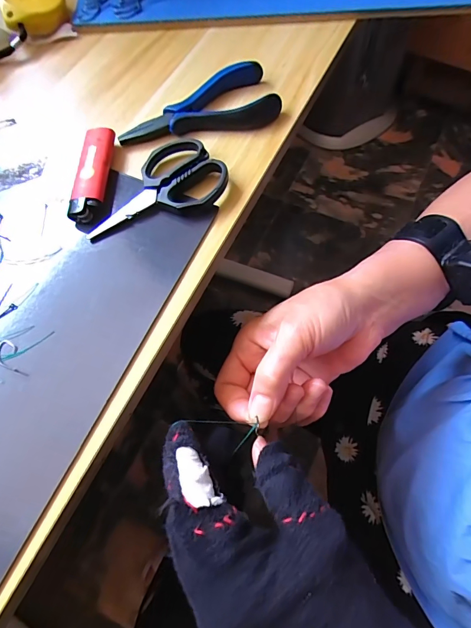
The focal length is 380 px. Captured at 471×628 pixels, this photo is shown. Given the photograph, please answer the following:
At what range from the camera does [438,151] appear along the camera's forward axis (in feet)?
4.423

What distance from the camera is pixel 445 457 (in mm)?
324

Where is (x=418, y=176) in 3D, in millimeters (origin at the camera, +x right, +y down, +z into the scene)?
(656, -494, 1311)

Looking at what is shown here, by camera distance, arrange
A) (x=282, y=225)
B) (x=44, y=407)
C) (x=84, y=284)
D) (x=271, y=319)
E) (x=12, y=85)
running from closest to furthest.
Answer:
(x=44, y=407), (x=84, y=284), (x=271, y=319), (x=12, y=85), (x=282, y=225)

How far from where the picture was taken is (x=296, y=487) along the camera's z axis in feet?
0.695

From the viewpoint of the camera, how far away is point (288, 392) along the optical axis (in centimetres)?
24.2

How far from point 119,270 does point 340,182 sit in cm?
125.3

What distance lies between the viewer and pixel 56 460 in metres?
0.207

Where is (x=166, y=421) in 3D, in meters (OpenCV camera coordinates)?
(-0.182, 0.285, 1.022)

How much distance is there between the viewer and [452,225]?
286mm

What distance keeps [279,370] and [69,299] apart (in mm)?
136

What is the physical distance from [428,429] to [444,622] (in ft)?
0.540

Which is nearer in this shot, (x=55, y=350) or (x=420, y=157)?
(x=55, y=350)

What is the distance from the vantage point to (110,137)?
27.4cm

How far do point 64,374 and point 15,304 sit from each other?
5.6 centimetres

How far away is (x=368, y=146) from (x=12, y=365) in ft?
4.853

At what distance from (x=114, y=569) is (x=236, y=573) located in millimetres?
888

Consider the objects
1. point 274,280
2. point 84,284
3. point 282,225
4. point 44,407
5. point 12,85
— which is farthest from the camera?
point 282,225

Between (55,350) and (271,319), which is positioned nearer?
(55,350)

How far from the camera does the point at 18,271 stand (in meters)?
0.245

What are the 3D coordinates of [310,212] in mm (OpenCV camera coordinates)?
(259, -351, 1284)

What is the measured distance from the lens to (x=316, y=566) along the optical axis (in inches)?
7.27

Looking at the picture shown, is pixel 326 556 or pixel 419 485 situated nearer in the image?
pixel 326 556
